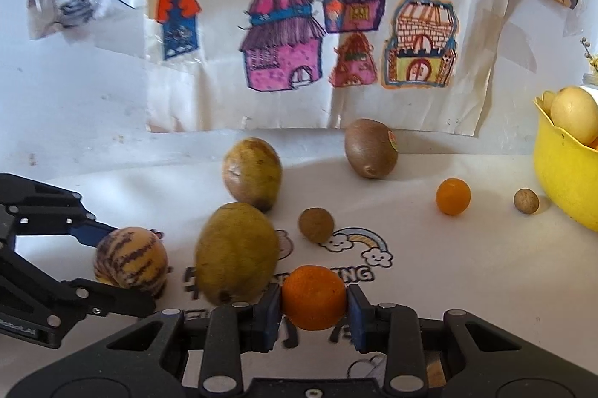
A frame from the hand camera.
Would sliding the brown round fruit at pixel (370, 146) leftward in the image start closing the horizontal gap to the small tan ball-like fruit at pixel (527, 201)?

no

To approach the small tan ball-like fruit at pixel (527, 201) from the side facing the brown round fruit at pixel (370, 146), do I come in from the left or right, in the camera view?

left

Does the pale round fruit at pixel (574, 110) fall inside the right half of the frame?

yes

